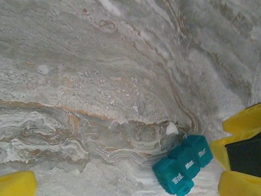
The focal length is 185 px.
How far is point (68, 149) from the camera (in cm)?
19.7
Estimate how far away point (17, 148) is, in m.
0.18
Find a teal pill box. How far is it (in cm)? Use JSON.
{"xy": [181, 169], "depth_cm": 22.9}
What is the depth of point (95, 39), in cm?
21.6
